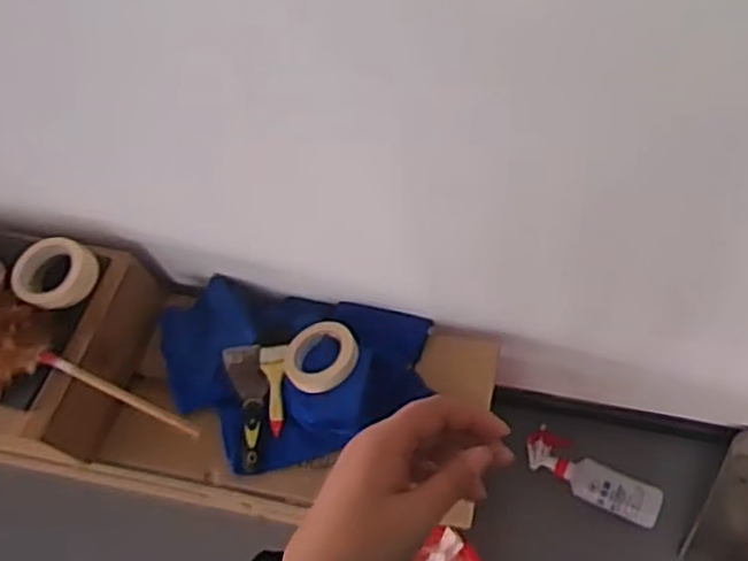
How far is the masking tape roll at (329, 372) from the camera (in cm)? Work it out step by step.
Edges: (282, 358), (358, 358)
True size across the view ≈ 12.1 cm
Size in pixels = 358 − 282 = 76 px
Focal length ≈ 750 px
Distance = focal length × true size / size in pixels = 750 × 12.1 / 76 = 119.4 cm
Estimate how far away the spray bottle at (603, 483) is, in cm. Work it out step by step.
Edges: (526, 442), (658, 515)
True size across the view ≈ 28.8 cm
Size in pixels = √((658 − 526)² + (515 − 442)²) = 151 px
Distance = focal length × true size / size in pixels = 750 × 28.8 / 151 = 143.0 cm
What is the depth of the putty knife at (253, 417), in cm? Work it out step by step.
Edges: (237, 346), (256, 472)
True size across the view ≈ 20.5 cm
Size in pixels = √((256 − 237)² + (472 − 346)²) = 127 px
Distance = focal length × true size / size in pixels = 750 × 20.5 / 127 = 121.1 cm
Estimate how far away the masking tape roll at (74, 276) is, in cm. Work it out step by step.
Edges: (10, 273), (100, 273)
True size across the view ≈ 14.0 cm
Size in pixels = 100 − 10 = 90 px
Distance = focal length × true size / size in pixels = 750 × 14.0 / 90 = 116.7 cm
